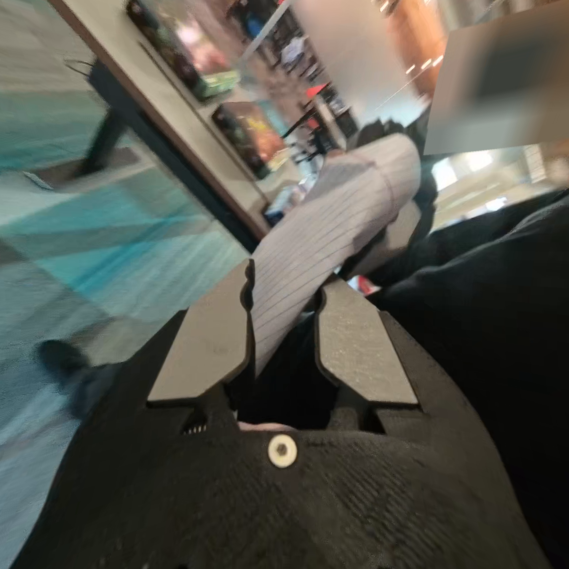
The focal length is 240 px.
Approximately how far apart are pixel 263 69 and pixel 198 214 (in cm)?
468.6

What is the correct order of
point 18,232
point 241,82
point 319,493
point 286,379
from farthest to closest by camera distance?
point 241,82, point 18,232, point 286,379, point 319,493

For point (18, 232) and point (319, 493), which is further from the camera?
point (18, 232)

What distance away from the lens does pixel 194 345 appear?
79 millimetres

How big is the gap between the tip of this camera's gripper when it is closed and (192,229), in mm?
1475

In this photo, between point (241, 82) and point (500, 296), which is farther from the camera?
point (241, 82)

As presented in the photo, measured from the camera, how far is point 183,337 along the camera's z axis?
82 mm

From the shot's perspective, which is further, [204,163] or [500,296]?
[204,163]

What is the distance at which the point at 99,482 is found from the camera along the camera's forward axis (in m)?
0.05

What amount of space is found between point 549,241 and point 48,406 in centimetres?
115.2

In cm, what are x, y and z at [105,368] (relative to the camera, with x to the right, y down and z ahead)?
(-58.3, 27.3, 77.6)

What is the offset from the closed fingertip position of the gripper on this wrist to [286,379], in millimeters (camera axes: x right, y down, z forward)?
(2, 120, 111)

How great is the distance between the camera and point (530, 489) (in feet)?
0.46

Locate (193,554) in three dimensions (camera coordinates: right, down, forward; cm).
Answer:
(-1.4, 4.3, 3.8)

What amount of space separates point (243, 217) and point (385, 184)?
68.0cm

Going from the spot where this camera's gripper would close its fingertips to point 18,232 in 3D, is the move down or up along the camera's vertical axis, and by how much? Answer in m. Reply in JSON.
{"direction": "up", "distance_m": 0.166}

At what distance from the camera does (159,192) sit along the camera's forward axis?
138.8cm

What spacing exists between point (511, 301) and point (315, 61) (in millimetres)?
5163

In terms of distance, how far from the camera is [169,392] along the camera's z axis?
65mm

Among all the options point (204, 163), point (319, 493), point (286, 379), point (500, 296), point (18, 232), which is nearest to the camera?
point (319, 493)

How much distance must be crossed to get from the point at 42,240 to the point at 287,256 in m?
1.18

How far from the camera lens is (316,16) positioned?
342.4cm

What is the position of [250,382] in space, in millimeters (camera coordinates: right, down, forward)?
(-11, 32, 77)

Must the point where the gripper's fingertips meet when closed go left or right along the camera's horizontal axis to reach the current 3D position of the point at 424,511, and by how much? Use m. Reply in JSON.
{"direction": "right", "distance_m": 0.025}

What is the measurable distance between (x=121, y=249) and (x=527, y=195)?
4.97m

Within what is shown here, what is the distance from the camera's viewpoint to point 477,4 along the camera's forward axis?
247.4 centimetres

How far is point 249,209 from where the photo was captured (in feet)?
2.48
